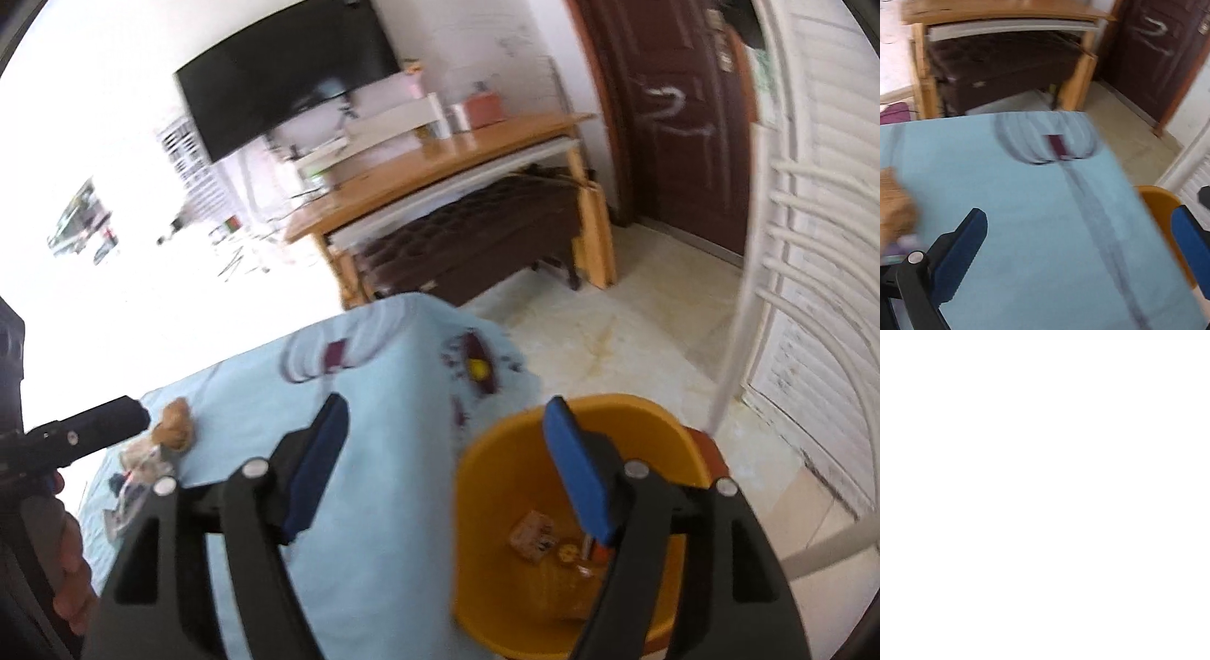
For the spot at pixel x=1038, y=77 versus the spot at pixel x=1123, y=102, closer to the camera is the spot at pixel x=1038, y=77.
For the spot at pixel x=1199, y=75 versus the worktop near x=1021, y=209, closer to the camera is the worktop near x=1021, y=209.
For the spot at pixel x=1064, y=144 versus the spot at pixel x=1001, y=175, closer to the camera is the spot at pixel x=1001, y=175.
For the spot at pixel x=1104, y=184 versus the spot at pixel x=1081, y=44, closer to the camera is the spot at pixel x=1104, y=184.
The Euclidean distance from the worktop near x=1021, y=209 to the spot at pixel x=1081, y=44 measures 1.357m.
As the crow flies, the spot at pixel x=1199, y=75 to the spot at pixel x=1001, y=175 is 1.547m.
